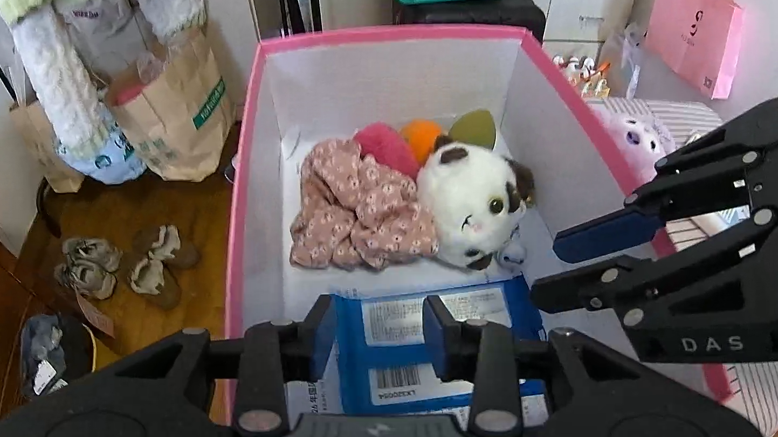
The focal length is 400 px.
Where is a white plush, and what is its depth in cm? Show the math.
Position in the image: (476, 193)
Opposite edges: (441, 259), (491, 151)
Apparent size = sqrt((491 - 441)**2 + (259 - 151)**2) = 119 px
True size ~ 7.5 cm
Depth = focal length * true size / apparent size = 400 * 7.5 / 119 = 25.2 cm
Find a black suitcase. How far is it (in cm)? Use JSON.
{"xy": [518, 11], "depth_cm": 81.9}
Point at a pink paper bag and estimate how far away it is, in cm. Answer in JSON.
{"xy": [695, 50], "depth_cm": 72.9}
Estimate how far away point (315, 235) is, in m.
0.246
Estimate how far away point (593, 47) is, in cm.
115.0
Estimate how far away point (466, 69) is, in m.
0.296
